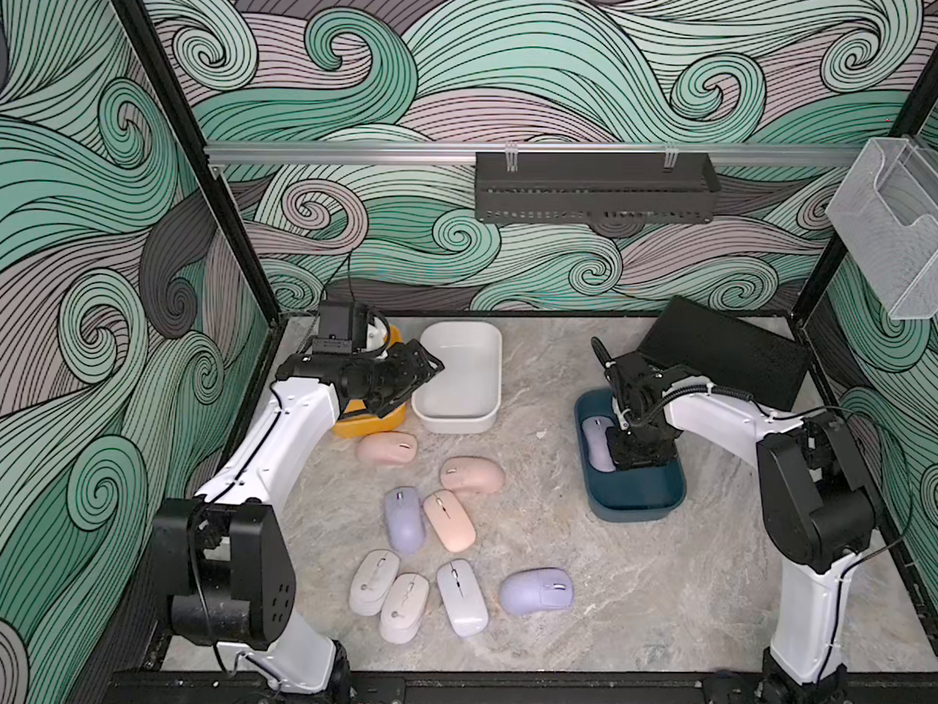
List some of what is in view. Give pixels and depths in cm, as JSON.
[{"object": "purple slim mouse", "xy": [405, 520], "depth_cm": 90.9}, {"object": "white mouse", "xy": [403, 614], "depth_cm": 80.8}, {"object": "pink mouse near yellow box", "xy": [375, 447], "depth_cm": 100.1}, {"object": "pale lilac white mouse", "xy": [459, 588], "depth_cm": 83.4}, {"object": "white mouse", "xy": [378, 570], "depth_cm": 85.2}, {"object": "black briefcase", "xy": [729, 343], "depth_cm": 112.6}]
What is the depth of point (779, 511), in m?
0.539
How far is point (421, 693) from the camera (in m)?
0.775
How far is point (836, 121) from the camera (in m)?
0.948
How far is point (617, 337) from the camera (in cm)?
120.7
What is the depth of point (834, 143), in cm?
97.7
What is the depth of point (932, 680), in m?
0.779
